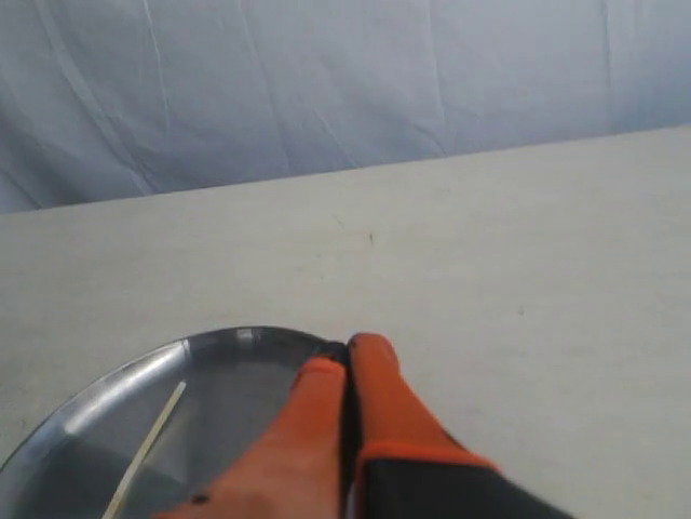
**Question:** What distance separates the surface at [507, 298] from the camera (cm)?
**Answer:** 44.4 centimetres

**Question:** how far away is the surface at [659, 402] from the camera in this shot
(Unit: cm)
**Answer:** 33.7 centimetres

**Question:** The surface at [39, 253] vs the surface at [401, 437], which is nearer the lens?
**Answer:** the surface at [401, 437]

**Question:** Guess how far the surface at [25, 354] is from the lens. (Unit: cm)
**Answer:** 48.5 centimetres

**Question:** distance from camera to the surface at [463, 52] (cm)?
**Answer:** 70.1 centimetres

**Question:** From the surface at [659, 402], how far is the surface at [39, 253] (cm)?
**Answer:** 65.2 centimetres

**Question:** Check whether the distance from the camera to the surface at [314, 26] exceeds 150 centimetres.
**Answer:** no

